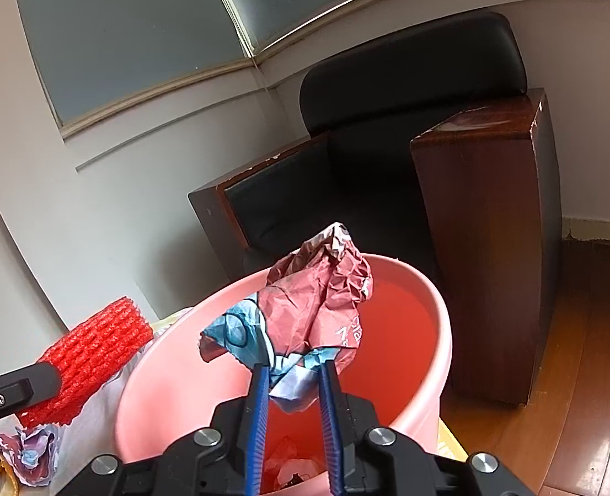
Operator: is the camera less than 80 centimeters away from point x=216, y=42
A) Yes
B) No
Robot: B
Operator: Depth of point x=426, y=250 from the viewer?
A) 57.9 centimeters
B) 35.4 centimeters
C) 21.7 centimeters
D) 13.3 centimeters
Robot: A
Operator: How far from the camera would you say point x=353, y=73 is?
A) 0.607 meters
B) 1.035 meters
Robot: B
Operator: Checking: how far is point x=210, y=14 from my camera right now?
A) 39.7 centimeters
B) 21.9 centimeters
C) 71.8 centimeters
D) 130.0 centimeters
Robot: D
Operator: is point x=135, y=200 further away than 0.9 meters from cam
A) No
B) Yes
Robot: B
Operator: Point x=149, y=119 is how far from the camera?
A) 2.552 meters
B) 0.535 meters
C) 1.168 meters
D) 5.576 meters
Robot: C
